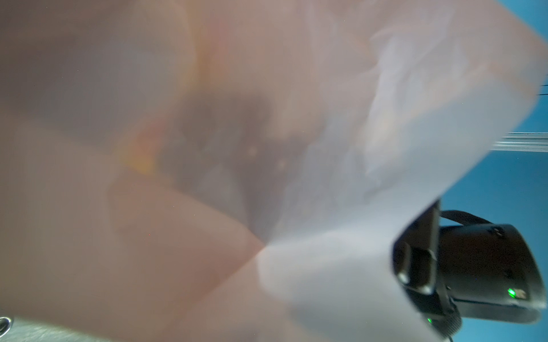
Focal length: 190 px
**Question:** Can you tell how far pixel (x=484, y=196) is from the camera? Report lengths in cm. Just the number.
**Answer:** 63.0

